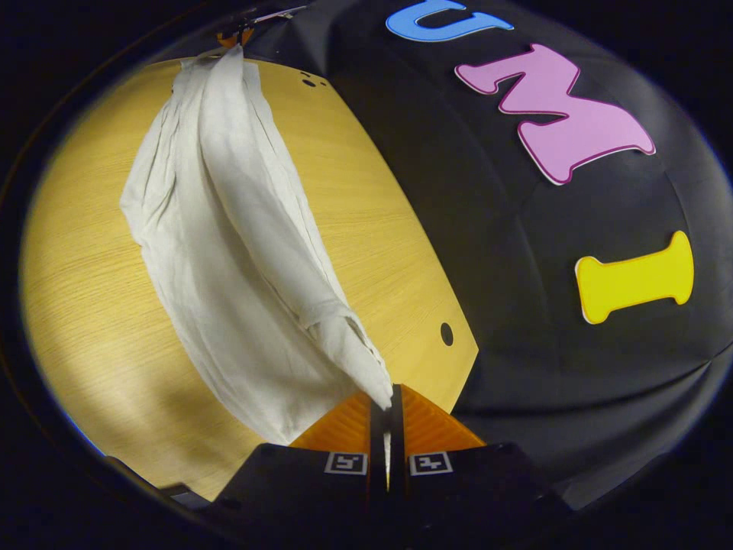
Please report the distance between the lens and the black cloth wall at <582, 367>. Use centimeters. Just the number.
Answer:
36.4
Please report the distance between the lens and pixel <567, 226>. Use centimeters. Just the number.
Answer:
34.1
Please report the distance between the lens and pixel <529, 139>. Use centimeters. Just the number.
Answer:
32.2
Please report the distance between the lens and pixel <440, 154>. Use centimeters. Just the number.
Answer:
47.7
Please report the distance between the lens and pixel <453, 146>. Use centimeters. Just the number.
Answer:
44.7
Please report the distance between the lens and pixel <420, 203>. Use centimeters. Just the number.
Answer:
57.2
